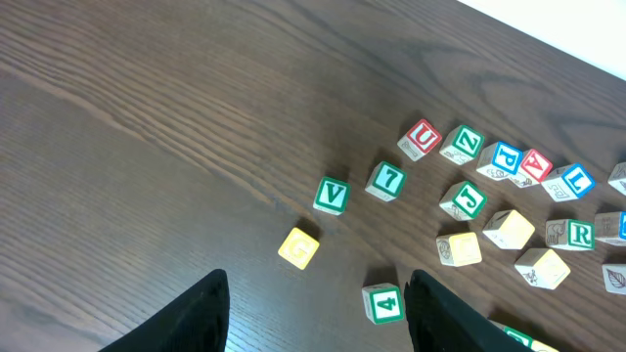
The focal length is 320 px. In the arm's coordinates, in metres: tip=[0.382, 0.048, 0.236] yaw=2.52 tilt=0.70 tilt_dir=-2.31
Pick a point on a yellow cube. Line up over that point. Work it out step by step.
Yellow cube: at (298, 247)
Spot straight below the gripper: (290, 264)
Offset right in the image ≈ 0.008 m
Offset up in the image ≈ 0.015 m
Image right, in the arm's axes = (cos(yaw), sin(yaw)) = (cos(2.52), sin(2.52)) = (-0.813, 0.582)
Image up, in the arm's axes = (-sin(yaw), cos(yaw)) = (-0.582, -0.813)
Move = offset right · image right + offset up · image up = 0.008 · (-0.813, 0.582) + 0.015 · (-0.582, -0.813) = (-0.015, -0.008) m
Target = tip + move = (0.382, 0.048) + (-0.015, -0.008) = (0.367, 0.040) m
Length of the move = √((-0.015)² + (-0.008)²) = 0.017 m
Lined up before moving (within 0.02 m)? 0.017 < 0.02, so yes
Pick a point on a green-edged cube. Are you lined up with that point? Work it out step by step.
Green-edged cube: at (385, 184)
Spot straight below the gripper: (290, 264)
Offset right in the image ≈ 0.095 m
Offset up in the image ≈ 0.079 m
Image right, in the arm's axes = (cos(yaw), sin(yaw)) = (cos(2.52), sin(2.52)) = (-0.813, 0.582)
Image up, in the arm's axes = (-sin(yaw), cos(yaw)) = (-0.582, -0.813)
Move = offset right · image right + offset up · image up = 0.095 · (-0.813, 0.582) + 0.079 · (-0.582, -0.813) = (-0.123, -0.009) m
Target = tip + move = (0.382, 0.048) + (-0.123, -0.009) = (0.259, 0.039) m
Length of the move = √((-0.123)² + (-0.009)²) = 0.123 m
Lined up (within 0.02 m)? 0.123 ≥ 0.02, so no
